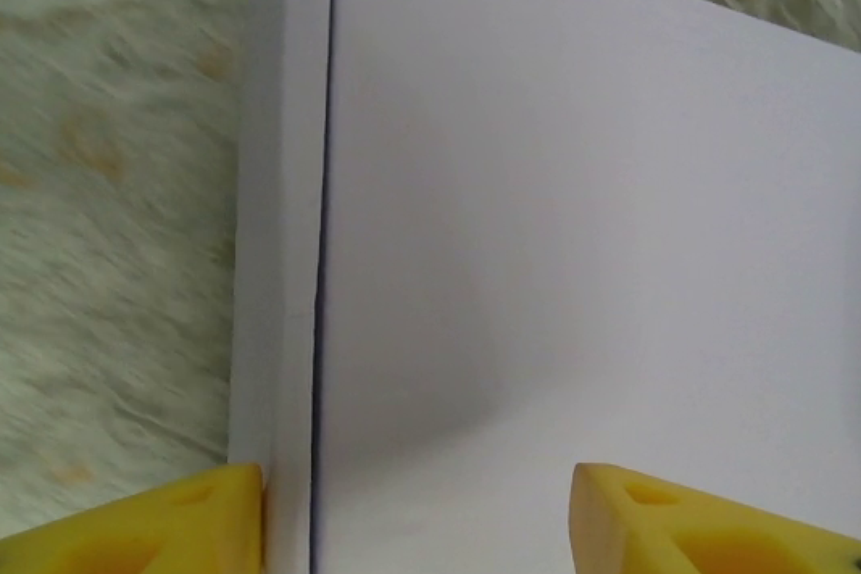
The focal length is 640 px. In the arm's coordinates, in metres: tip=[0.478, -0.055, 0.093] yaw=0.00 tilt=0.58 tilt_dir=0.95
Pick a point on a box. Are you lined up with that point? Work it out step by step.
Box: pixel (573, 213)
Going straight down, the gripper lands at: (405, 488)
Error right in the image ~ 0.034 m
Error up in the image ~ 0.045 m
Image right, in the arm's axes = (cos(yaw), sin(yaw)) = (cos(0.00), sin(0.00)) = (1.000, 0.000)
Image up, in the arm's axes = (-sin(yaw), cos(yaw)) = (0.000, 1.000)
Move = error right * image right + error up * image up = 0.034 * (1.000, 0.000) + 0.045 * (0.000, 1.000) = (0.034, 0.045) m
New position = tip + move = (0.478, -0.055) + (0.034, 0.045) = (0.512, -0.010) m
Distance to move = sqrt(0.034**2 + 0.045**2) = 0.056 m
Lined up (within 0.02 m)? 0.056 >= 0.02, so no
